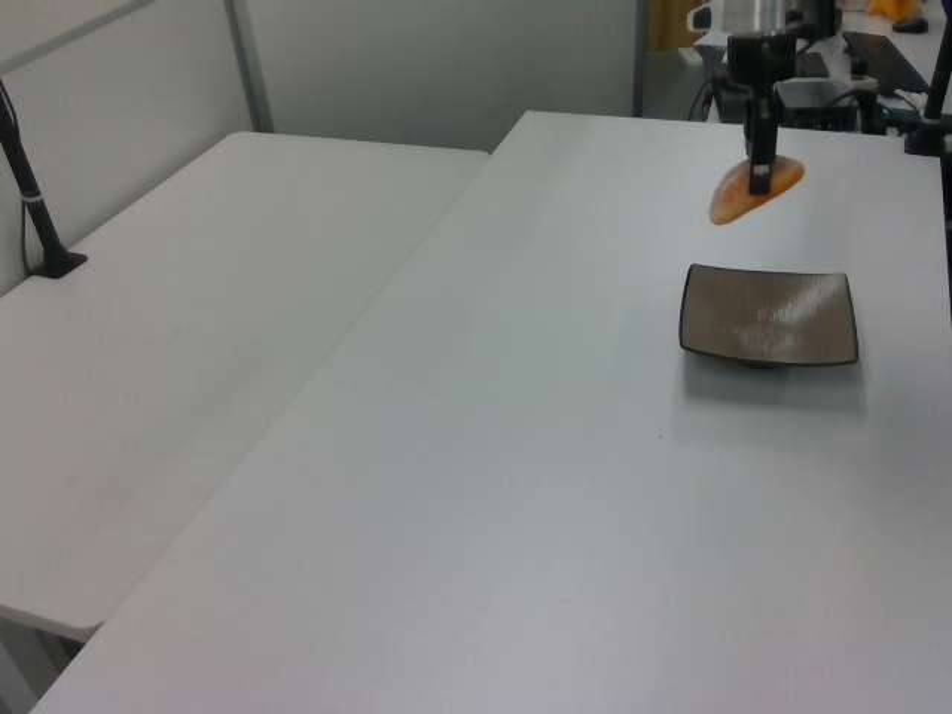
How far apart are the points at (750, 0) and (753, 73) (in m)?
0.08
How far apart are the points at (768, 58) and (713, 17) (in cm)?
8.4
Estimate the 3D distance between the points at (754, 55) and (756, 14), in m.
0.04
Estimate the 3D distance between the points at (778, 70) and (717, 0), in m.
0.10
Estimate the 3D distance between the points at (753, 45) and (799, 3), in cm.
6.3
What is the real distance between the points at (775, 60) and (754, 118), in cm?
6.8
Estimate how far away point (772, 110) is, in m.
1.03
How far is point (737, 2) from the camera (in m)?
0.99
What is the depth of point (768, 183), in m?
1.07
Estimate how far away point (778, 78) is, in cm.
101.4
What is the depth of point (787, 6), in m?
0.98
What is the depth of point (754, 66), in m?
1.01
